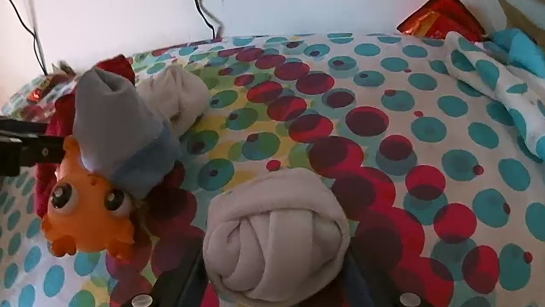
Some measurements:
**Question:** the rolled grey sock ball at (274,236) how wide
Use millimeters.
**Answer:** Close to 54 mm.

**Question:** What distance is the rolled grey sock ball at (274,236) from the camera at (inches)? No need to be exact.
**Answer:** Estimated at 4 in.

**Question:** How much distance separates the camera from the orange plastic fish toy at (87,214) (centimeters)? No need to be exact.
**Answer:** Depth: 12 cm.

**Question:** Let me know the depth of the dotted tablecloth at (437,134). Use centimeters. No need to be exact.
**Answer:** 16 cm.

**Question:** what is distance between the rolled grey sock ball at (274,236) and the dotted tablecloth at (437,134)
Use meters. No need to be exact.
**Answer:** ~0.13 m

